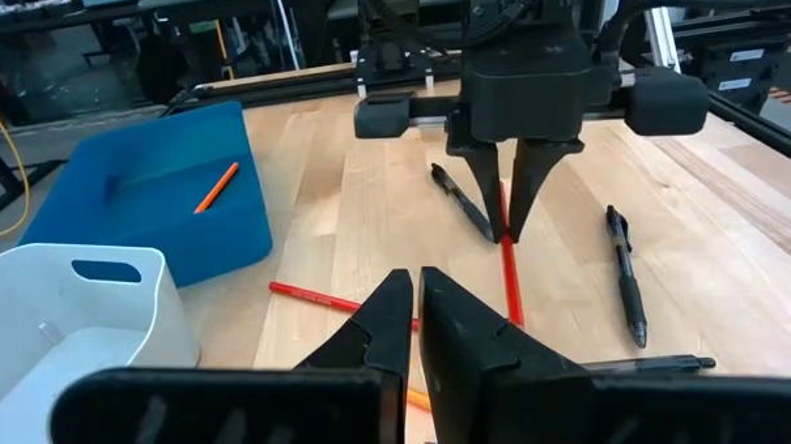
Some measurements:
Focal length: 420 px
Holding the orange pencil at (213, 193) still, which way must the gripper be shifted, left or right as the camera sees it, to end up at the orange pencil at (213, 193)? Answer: Left.
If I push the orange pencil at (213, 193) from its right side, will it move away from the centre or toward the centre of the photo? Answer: Away from the centre.
